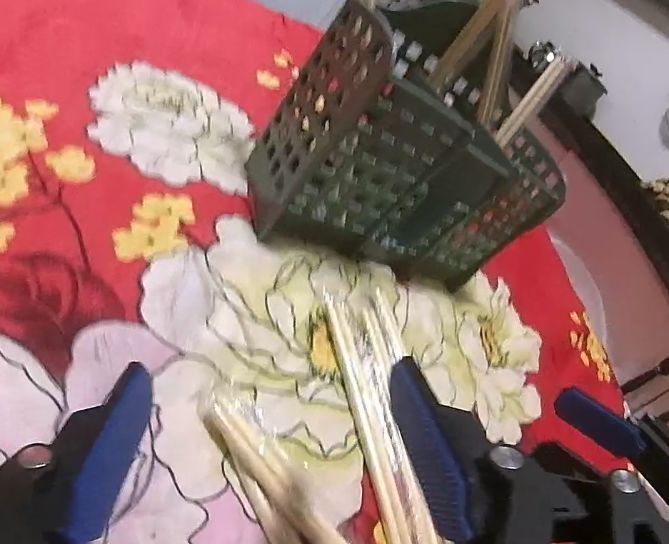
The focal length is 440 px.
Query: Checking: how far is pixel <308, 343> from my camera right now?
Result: The camera is 19.9 cm from pixel <308, 343>.
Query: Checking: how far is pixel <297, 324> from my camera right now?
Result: The camera is 20.1 cm from pixel <297, 324>.
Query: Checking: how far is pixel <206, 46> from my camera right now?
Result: The camera is 31.5 cm from pixel <206, 46>.
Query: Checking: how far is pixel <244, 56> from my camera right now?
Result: The camera is 34.0 cm from pixel <244, 56>.
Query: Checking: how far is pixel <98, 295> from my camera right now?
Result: The camera is 14.6 cm from pixel <98, 295>.
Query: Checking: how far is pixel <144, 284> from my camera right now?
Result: The camera is 16.1 cm from pixel <144, 284>.
